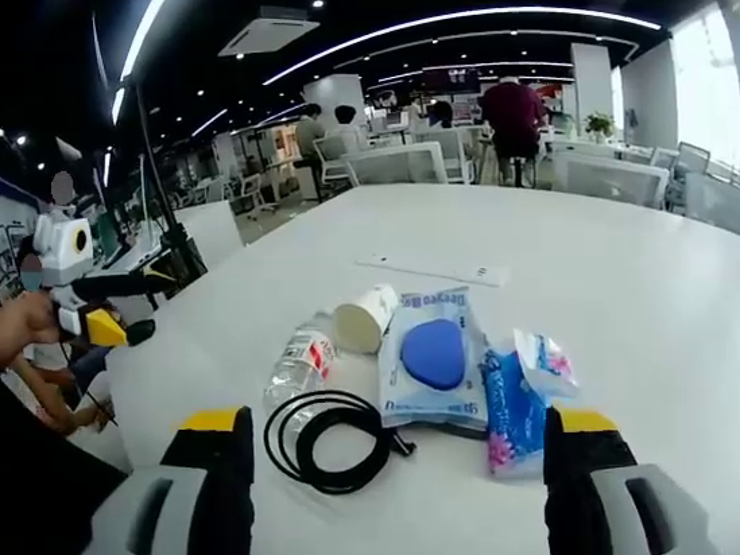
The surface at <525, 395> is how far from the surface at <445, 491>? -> roughly 4.6 inches
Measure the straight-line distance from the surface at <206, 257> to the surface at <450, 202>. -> roughly 72.7 inches
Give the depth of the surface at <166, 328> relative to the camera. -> roughly 21.2 inches
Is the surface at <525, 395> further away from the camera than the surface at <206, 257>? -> no
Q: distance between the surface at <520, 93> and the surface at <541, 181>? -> roughly 44.5 inches
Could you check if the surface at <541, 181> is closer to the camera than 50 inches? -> no
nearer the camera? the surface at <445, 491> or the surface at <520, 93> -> the surface at <445, 491>
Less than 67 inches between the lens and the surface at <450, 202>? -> yes
